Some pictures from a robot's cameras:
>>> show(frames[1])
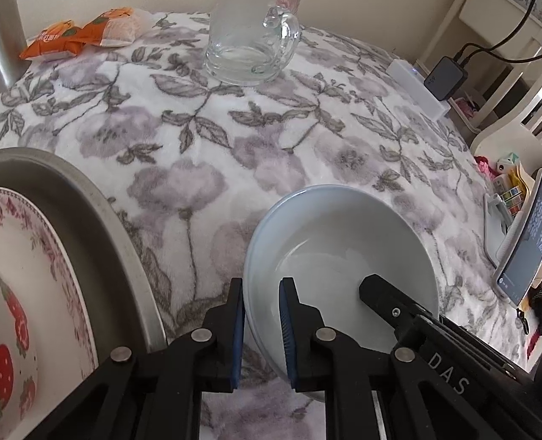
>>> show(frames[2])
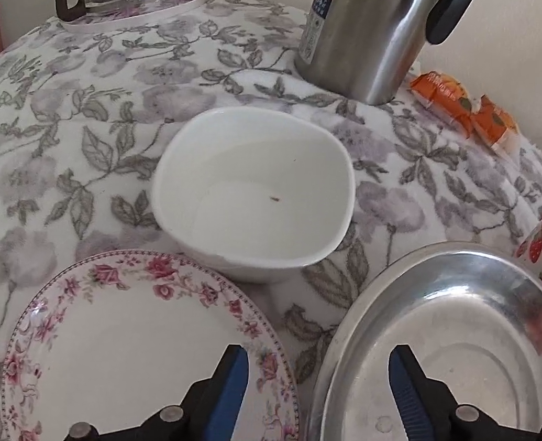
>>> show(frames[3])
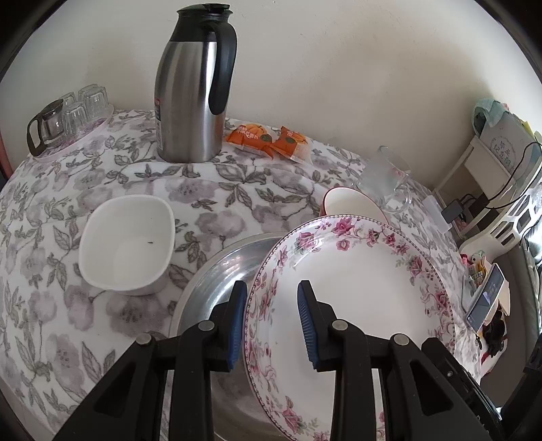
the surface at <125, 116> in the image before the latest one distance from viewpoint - 262mm
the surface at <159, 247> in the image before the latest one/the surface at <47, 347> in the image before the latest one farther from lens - the surface at <159, 247> in the image before the latest one
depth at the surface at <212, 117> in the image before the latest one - 197mm
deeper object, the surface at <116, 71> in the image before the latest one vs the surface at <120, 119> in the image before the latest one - the surface at <116, 71> in the image before the latest one
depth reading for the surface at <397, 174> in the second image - 279mm
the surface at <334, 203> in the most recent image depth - 295mm
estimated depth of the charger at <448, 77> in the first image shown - 267mm
